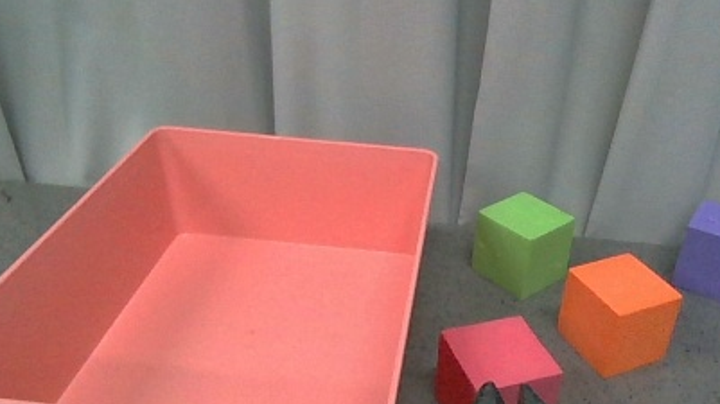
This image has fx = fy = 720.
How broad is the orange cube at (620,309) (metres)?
Somewhere near 0.099 metres.
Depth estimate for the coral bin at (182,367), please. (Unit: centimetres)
Looks like 51.8 centimetres.
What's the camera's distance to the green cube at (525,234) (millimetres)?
Looks like 595 millimetres.
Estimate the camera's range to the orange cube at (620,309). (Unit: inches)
The depth is 20.0 inches.
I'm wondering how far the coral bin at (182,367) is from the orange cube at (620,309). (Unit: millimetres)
~317 millimetres
